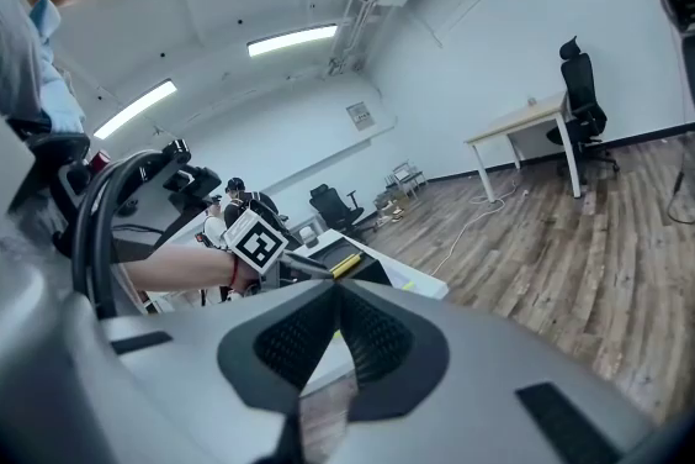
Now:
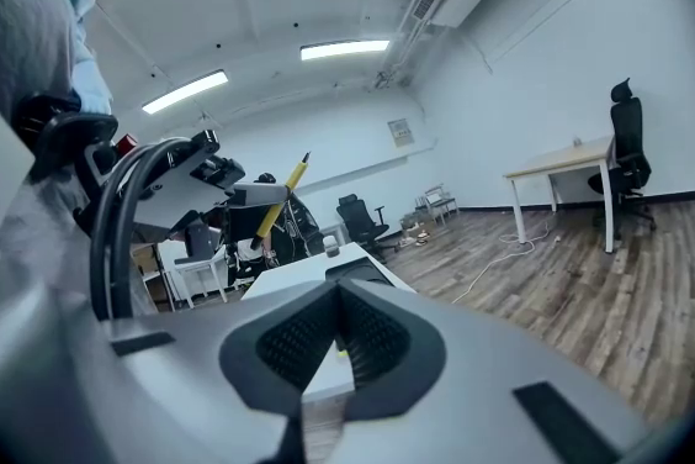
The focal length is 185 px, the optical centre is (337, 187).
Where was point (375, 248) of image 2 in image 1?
[354, 232]
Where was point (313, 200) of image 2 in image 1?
[285, 197]
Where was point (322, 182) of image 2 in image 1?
[291, 177]
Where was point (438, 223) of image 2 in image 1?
[410, 198]
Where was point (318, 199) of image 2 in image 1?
[290, 194]
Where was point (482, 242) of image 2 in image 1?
[454, 207]
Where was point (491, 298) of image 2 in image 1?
[472, 257]
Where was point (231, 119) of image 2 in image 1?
[185, 128]
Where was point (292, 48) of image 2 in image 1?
[239, 46]
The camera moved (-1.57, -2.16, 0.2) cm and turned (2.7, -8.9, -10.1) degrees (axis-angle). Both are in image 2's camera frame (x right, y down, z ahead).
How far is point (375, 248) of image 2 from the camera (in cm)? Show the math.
In image 1: (354, 232)
Lens distortion: small
Corrected for the turn = (354, 232) rotated by (-2.7, 8.9, 10.1) degrees = (375, 247)
Shift in y = 247 − 248 = -1 px, too small to triangulate
Depth ≈ 273.4 cm
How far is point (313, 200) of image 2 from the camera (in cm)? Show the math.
In image 1: (285, 197)
Lens distortion: small
Corrected for the turn = (285, 197) rotated by (-2.7, 8.9, 10.1) degrees = (313, 199)
Shift in y = 199 − 200 = -1 px, too small to triangulate
Depth ≈ 326.5 cm
